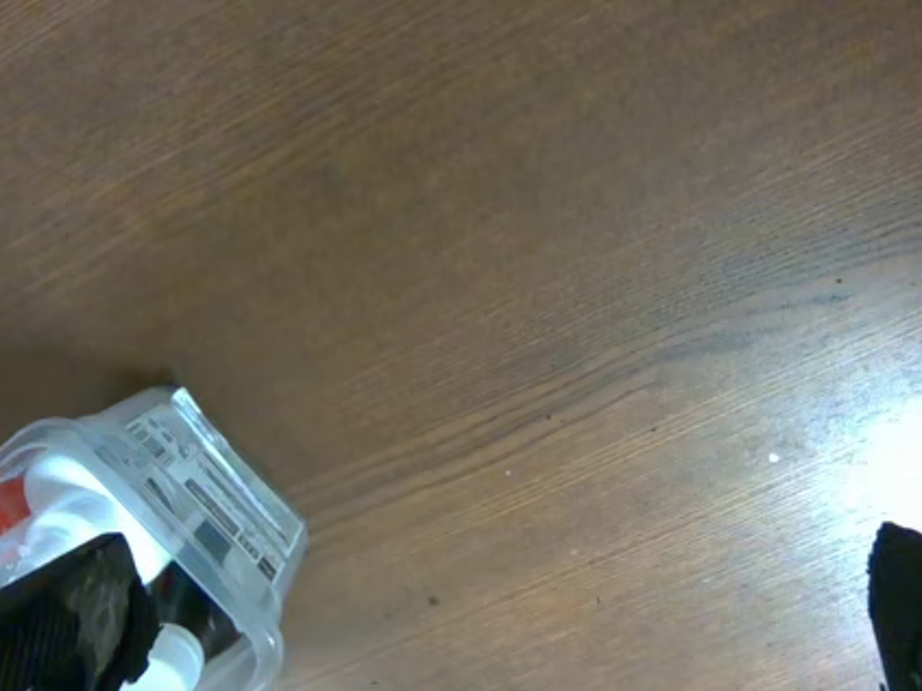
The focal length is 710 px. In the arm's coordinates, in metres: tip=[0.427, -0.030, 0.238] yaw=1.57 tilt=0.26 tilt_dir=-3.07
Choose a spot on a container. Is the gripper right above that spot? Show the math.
Container: at (151, 450)
Where the gripper would land: (490, 300)
Error right in the image: about -0.138 m
Error up in the image: about -0.053 m
Image right, in the arm's axes = (cos(yaw), sin(yaw)) = (cos(1.57), sin(1.57)) = (0.001, 1.000)
Image up, in the arm's axes = (-sin(yaw), cos(yaw)) = (-1.000, 0.001)
Move = error right * image right + error up * image up = -0.138 * (0.001, 1.000) + (-0.053) * (-1.000, 0.001) = (0.053, -0.138) m
Goal = tip + move = (0.427, -0.030) + (0.053, -0.138) = (0.480, -0.168) m
Length of the move = sqrt(0.053^2 + (-0.138)^2) = 0.148 m
Lined up (within 0.02 m)? 0.148 >= 0.02, so no
